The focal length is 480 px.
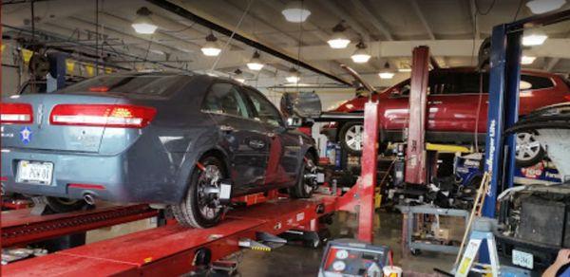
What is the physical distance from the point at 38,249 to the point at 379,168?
7.15m

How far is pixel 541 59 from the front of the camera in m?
14.2

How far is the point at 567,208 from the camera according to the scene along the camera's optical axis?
2.67m

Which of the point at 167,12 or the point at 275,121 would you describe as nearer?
the point at 275,121

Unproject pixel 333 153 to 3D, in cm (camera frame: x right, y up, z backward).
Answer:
(119, -36, -1159)

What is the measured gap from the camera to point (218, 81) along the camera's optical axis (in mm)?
3562

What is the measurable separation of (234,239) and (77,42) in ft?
32.8

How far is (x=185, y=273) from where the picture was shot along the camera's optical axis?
2.57 metres

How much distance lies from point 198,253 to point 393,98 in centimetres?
570

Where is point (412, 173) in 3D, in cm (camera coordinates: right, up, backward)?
(177, -48, -661)

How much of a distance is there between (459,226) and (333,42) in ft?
13.1

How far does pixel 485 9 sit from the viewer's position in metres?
8.97

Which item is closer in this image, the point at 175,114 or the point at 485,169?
the point at 175,114

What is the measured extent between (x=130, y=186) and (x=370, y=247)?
1.58 metres

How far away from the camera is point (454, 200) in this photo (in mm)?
5727

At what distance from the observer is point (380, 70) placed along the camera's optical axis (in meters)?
17.4

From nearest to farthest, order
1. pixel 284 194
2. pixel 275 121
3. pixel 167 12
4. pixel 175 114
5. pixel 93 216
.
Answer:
pixel 175 114 → pixel 93 216 → pixel 275 121 → pixel 284 194 → pixel 167 12

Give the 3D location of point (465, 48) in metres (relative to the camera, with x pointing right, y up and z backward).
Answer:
(4.22, 2.09, -11.12)

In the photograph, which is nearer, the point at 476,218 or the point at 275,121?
the point at 476,218

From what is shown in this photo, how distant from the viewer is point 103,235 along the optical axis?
6.00 metres

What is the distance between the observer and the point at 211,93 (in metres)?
3.42

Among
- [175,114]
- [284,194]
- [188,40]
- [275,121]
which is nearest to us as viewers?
[175,114]

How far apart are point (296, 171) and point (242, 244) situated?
72.2 inches
